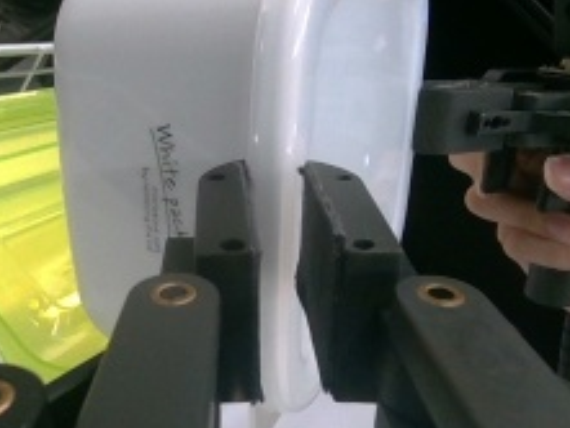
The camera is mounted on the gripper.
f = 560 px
Q1. How far back from the lens is the point at 455,45 (mm)?
A1. approx. 1211 mm

Q2. how far away is the point at 292,99 from the camera in this shot
(Unit: mm)
A2. approx. 118 mm

Q3. Between the point at 537,256 and the point at 305,207, what's the distance (mm)?
A3. approx. 206 mm

Q4. Which one is deeper in the image, the point at 537,256 or the point at 140,21?
A4. the point at 537,256

Q5. What's the range from the camera to the point at 362,94 (mm)?
A5. approx. 187 mm

Q6. So how far away from us is the point at 305,207 in this picture (mm)?
A6. approx. 110 mm

Q7. Is the point at 137,6 less than 330 mm away from where the picture was taken?
A7. yep

